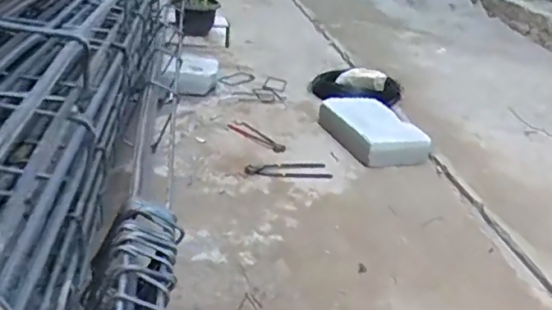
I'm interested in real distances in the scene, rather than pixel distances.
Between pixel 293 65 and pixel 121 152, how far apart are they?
1084mm

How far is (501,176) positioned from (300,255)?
61.9cm

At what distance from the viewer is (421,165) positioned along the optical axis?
4.846 ft

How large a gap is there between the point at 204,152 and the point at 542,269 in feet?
2.612

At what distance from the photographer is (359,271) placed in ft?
3.361

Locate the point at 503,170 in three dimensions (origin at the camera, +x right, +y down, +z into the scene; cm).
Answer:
(55.9, 3.7, 138.6)

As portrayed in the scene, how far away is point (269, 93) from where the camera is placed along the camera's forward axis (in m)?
1.799

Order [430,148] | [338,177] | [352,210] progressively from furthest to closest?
[430,148]
[338,177]
[352,210]

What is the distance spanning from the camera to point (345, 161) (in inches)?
56.94

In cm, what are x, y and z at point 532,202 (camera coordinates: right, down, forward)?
(59.9, 11.2, 131.3)

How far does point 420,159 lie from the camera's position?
1.475 m

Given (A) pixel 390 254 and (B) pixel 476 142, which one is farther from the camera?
(B) pixel 476 142

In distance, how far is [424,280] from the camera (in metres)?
1.026

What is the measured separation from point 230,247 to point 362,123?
1.965ft

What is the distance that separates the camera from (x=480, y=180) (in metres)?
1.392

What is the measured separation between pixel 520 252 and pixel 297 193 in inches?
18.91

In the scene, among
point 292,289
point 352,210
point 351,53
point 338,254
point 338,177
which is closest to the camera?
point 292,289

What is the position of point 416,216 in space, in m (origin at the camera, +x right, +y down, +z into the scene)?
(0.305, 0.135, 1.225)

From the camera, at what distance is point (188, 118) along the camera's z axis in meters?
1.557

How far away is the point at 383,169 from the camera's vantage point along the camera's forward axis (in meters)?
1.435

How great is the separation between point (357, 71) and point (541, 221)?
0.779 m

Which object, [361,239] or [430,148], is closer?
[361,239]
